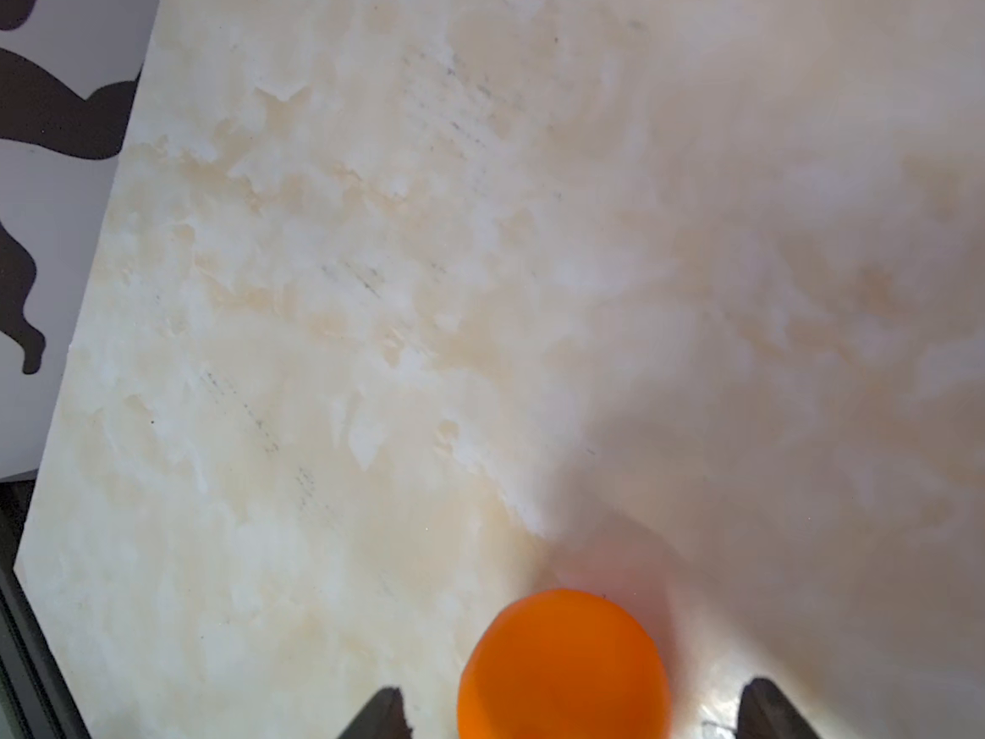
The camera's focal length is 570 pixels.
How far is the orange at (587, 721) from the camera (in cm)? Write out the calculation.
Physical span: about 4.0 cm
Edges: (458, 715), (668, 725)
Span in the image = sqrt((668 - 458)^2 + (725 - 715)^2) = 210 px
Distance = focal length * physical span / span in the image = 570 * 4.0 / 210 = 10.9 cm
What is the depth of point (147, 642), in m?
0.227
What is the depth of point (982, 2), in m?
0.091
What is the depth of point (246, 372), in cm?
19.0
